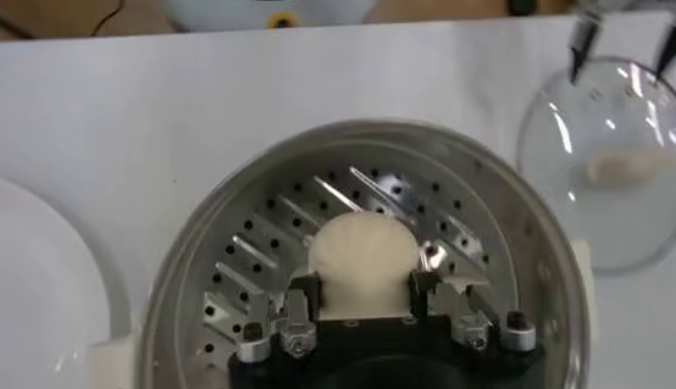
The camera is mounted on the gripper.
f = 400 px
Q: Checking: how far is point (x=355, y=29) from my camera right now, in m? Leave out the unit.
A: 0.47
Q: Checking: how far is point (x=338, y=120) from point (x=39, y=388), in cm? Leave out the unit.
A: 42
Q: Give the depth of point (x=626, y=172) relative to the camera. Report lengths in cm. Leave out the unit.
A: 48
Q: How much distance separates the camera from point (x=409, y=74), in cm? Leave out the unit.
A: 48
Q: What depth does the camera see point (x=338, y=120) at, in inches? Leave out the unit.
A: 18
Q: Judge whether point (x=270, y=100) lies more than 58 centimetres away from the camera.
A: nope
